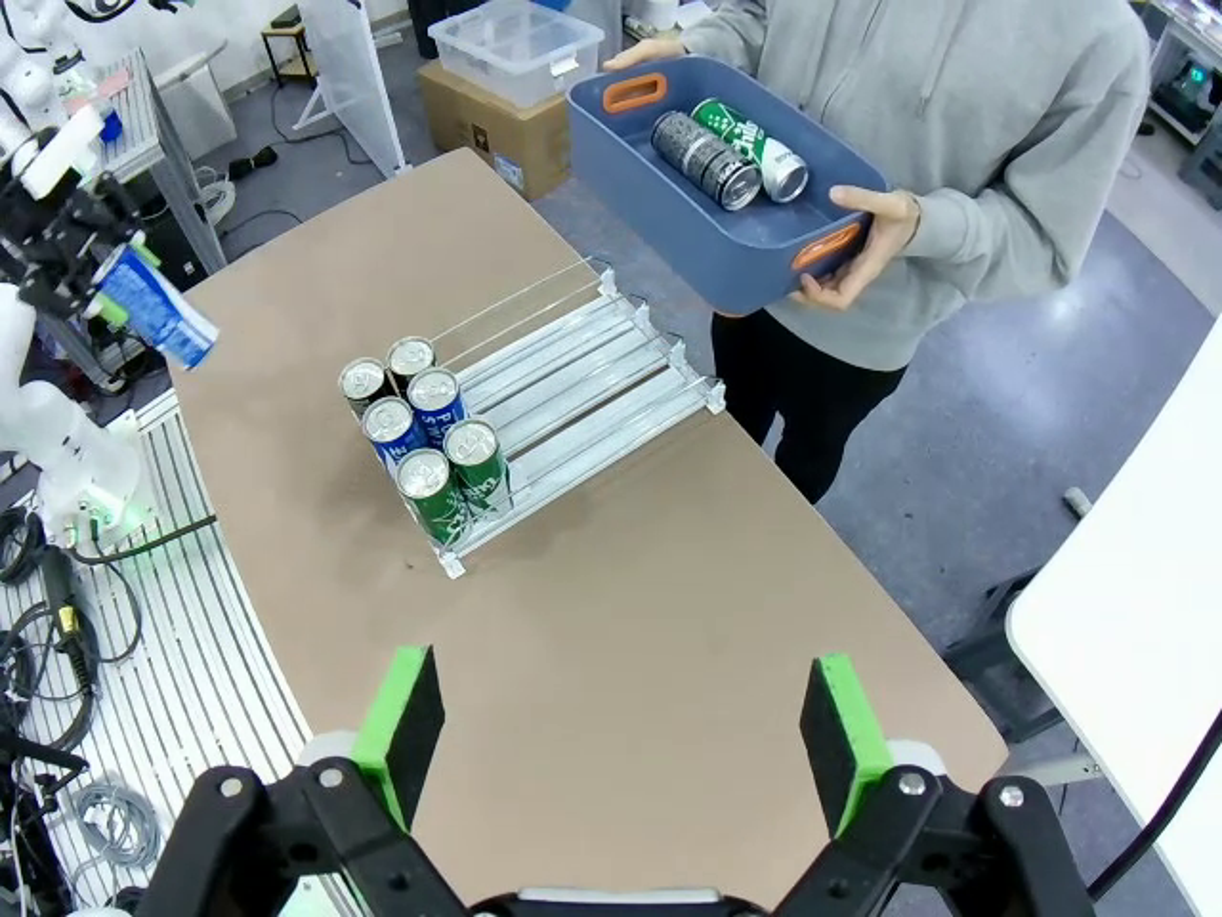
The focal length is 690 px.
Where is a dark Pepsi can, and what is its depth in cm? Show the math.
Location: (434, 396)
Edge pixels: (416, 418), (459, 396)
Size in pixels = √((459 - 416)² + (418 - 396)²) = 48 px
Real size ≈ 4.7 cm
Distance from the camera = focal length × real size / size in pixels = 690 × 4.7 / 48 = 67.6 cm
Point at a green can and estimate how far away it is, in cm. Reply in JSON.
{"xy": [783, 170], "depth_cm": 59.2}
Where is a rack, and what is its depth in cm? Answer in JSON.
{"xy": [575, 383], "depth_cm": 83.0}
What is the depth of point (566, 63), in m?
1.850
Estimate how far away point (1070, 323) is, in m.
2.045
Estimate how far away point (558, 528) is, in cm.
75.1
